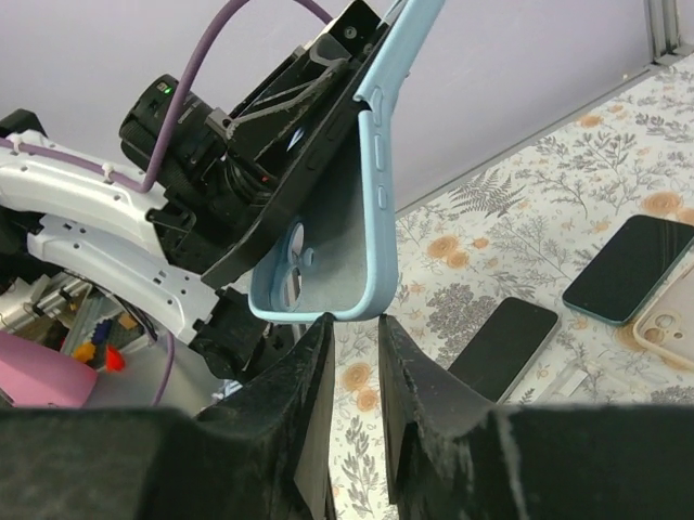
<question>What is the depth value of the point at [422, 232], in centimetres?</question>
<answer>70.2</answer>
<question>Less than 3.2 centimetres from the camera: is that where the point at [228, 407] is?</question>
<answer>No.</answer>
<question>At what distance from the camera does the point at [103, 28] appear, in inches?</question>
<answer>25.2</answer>
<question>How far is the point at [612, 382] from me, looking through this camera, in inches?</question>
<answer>16.1</answer>
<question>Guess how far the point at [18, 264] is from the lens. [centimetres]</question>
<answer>129.5</answer>
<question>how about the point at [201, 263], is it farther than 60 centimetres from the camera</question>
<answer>No.</answer>
